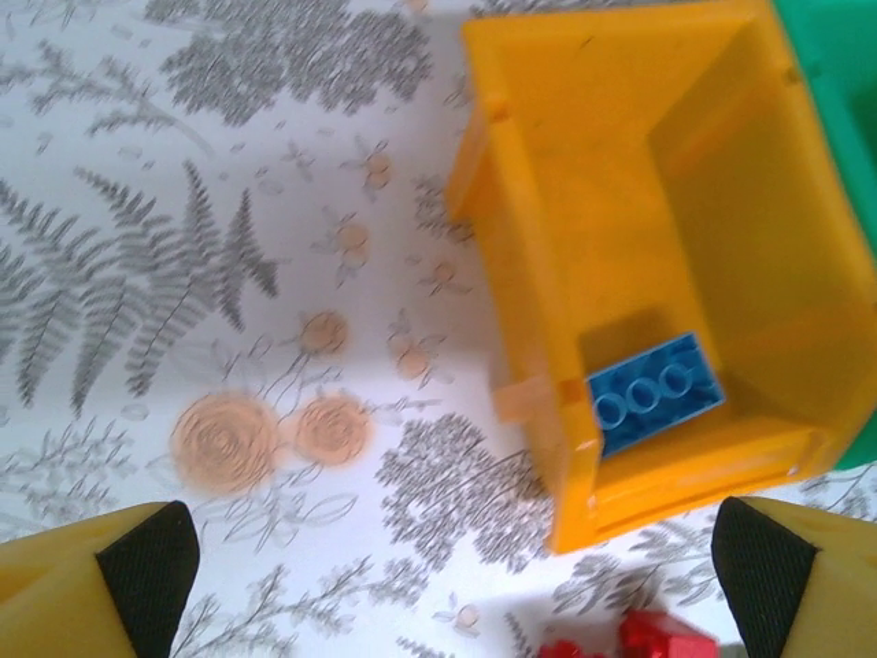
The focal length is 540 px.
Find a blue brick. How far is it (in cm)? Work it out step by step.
Pixel: (652, 391)
Edge pixels: (633, 357), (665, 429)
Apparent size = √((665 - 633)² + (429 - 357)²) = 79 px
True size ≈ 3.1 cm
Distance from the camera = focal length · true size / apparent size = 540 · 3.1 / 79 = 21.2 cm
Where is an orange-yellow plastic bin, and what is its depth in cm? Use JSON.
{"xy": [647, 184], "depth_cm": 25.9}
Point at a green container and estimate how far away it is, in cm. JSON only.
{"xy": [836, 28], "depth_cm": 21.3}
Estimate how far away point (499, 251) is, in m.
0.218
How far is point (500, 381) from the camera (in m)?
0.229
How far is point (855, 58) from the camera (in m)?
0.233
